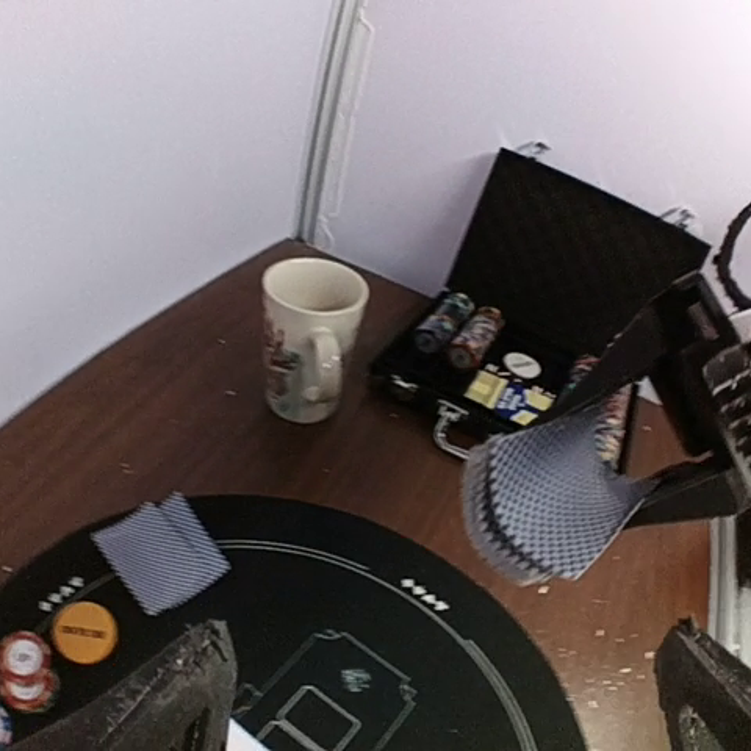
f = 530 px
[request] If the arm reached for the image centre instead of the deck at x=551, y=493, which way would it be off from the deck at x=551, y=493, right or left?
[reply] Left
[request] Drawing a vertical line through the mug at x=302, y=368, how many of the deck at x=551, y=493 and the mug at x=302, y=368 lie strictly to its right in the picture: one or none?
[reply] One
[request] Using top-left origin pixel coordinates, which of the mug at x=302, y=368 or the deck at x=551, y=493 has the minimum vertical coordinate?
[reply] The mug
[request] Would the mug at x=302, y=368 need a longer hook than the deck at x=551, y=493 to pull it in to the camera?
[reply] Yes
